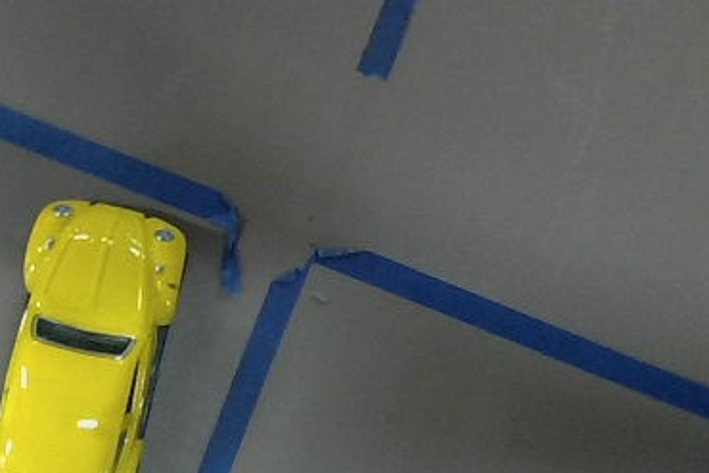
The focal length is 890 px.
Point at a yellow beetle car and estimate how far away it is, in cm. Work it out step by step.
Position in the image: (102, 265)
Edge pixels: (12, 357), (153, 385)
Size in pixels = sqrt((153 - 12)**2 + (385 - 357)**2) = 144 px
True size ~ 3.7 cm
Distance from the camera = focal length * true size / size in pixels = 890 * 3.7 / 144 = 22.9 cm
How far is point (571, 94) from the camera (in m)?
0.245
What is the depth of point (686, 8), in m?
0.242
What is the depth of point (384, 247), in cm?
25.1
